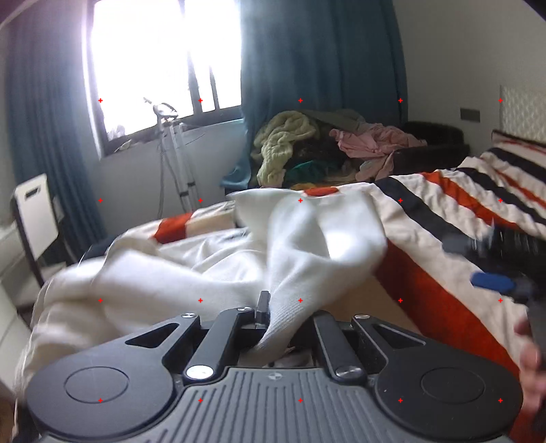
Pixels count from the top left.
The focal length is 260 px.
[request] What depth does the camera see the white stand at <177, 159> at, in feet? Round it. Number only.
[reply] 5
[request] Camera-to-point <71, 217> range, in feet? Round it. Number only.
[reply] 4
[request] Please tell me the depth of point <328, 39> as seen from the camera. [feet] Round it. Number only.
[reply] 5
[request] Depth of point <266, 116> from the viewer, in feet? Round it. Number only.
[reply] 5
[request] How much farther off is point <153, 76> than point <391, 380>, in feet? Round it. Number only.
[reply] 5
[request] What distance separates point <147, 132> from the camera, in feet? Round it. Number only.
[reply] 5
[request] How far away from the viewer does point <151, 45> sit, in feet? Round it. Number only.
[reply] 4
